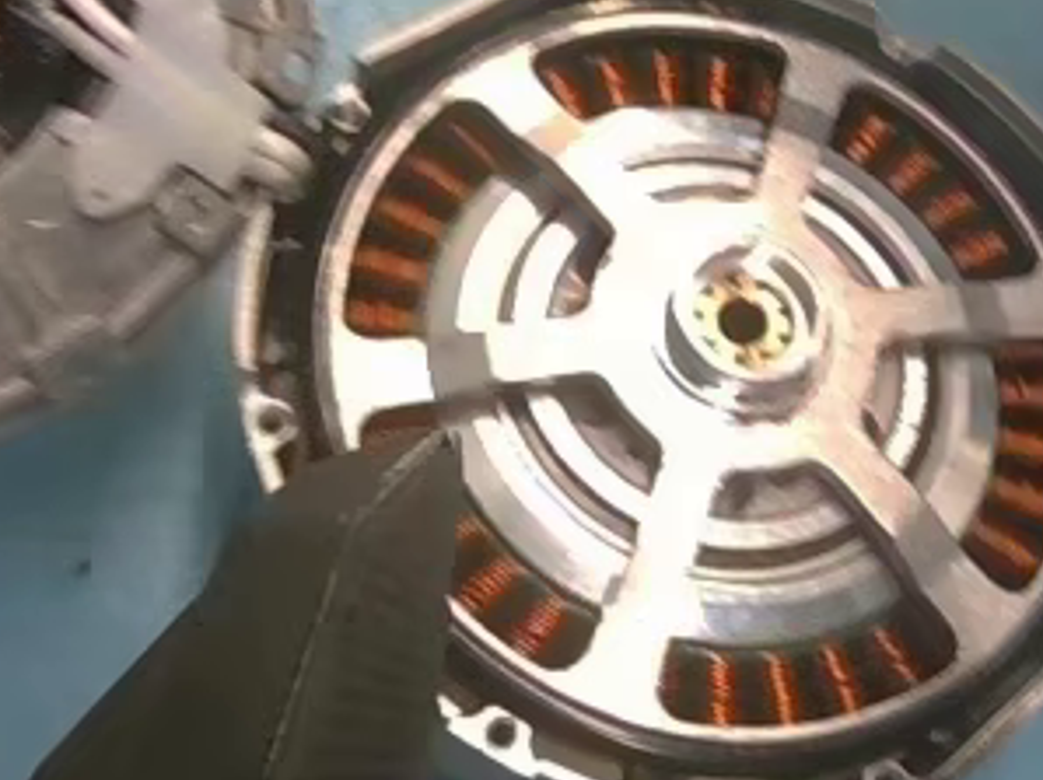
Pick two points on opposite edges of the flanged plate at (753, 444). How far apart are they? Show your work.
Real size ~ 9.0 cm
Opposite edges: (456, 11), (969, 758)
Size in pixels = sqrt((969 - 456)**2 + (758 - 11)**2) = 906 px
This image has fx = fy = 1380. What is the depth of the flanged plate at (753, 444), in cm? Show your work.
Depth = focal length * real size / size in pixels = 1380 * 9.0 / 906 = 13.7 cm
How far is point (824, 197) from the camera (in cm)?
14.9
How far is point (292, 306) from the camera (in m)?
0.13
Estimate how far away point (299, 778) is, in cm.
6.7
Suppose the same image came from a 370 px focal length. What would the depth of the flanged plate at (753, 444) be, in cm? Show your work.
Depth = focal length * real size / size in pixels = 370 * 9.0 / 906 = 3.7 cm
